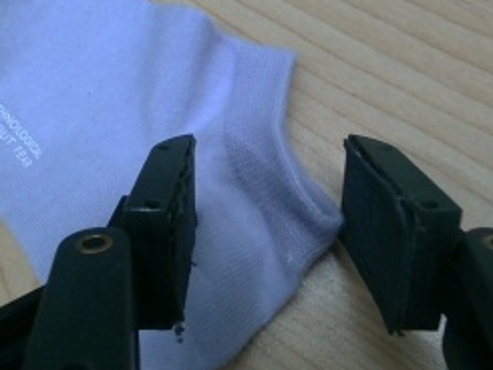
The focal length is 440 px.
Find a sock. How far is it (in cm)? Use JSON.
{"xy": [45, 71], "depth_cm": 13.2}
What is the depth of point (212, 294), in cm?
8.8
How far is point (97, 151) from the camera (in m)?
0.11
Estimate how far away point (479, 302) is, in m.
0.06
